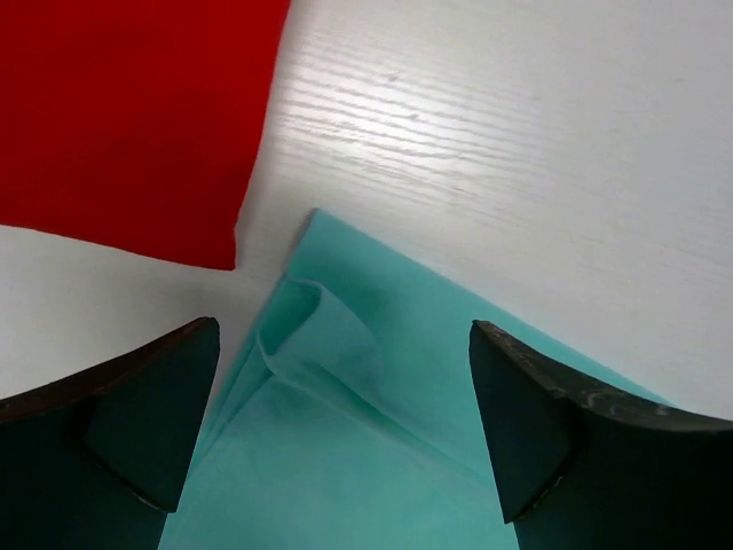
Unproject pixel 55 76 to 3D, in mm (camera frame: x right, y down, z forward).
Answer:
(-126, -85, 185)

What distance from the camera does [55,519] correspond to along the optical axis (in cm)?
7.4

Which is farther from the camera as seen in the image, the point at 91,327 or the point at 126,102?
the point at 91,327

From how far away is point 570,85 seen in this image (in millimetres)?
208

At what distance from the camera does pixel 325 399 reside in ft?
0.739

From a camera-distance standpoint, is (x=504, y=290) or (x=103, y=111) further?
(x=504, y=290)

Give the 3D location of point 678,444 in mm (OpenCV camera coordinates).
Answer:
(37, 19, 51)

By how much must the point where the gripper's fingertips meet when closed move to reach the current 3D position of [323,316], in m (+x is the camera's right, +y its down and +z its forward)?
(-0.011, 0.001, 0.068)

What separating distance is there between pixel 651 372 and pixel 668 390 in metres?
0.017

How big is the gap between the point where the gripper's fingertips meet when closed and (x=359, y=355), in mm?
77

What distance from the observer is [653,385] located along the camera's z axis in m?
0.252

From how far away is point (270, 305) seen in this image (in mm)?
217

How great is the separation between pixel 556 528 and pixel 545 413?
2.1 cm

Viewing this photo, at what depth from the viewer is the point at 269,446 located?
23.4 centimetres

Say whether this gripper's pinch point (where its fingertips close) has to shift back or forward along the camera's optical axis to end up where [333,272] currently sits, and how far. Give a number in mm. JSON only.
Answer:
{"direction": "forward", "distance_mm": 67}

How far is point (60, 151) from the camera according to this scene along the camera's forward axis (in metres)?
0.193

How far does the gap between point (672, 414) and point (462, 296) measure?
6.05 inches

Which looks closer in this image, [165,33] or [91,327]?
[165,33]

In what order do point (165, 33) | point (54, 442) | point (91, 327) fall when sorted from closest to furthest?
1. point (54, 442)
2. point (165, 33)
3. point (91, 327)

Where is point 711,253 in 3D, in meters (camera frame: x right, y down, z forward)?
(0.188, -0.014, 0.237)

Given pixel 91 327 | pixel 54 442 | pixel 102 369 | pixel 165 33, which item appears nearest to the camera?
pixel 54 442

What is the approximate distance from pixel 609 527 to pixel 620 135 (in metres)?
0.203

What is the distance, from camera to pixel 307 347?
21.8 cm

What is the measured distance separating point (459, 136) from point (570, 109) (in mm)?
55

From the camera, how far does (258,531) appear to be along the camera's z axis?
24.6 cm

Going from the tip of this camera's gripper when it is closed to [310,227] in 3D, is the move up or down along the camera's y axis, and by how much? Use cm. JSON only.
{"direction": "up", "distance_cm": 4.1}

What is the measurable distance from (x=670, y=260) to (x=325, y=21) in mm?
210
